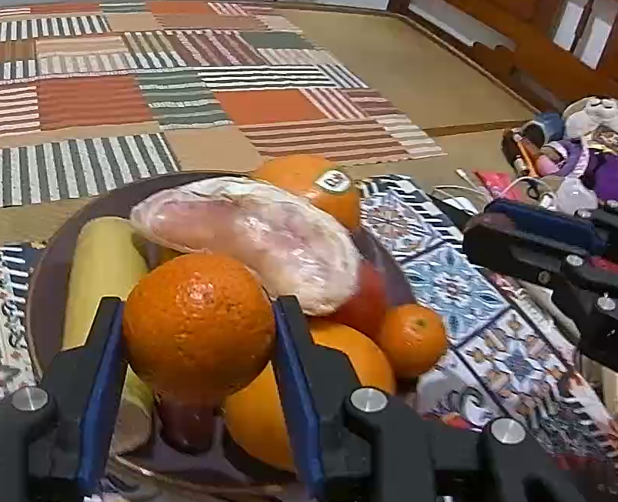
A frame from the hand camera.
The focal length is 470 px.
I'd like the distance from the camera to the striped patchwork mat at pixel <78, 110>. (in inches) 25.9 in
Any wooden headboard in view? (yes/no) Yes
I'm wondering how far the dark fruit plate at pixel <40, 295> is from the spot at <472, 163>. (in inches) 32.6 in
Quick one: depth of the small mandarin at pixel <413, 339> (inches)? 8.0 in
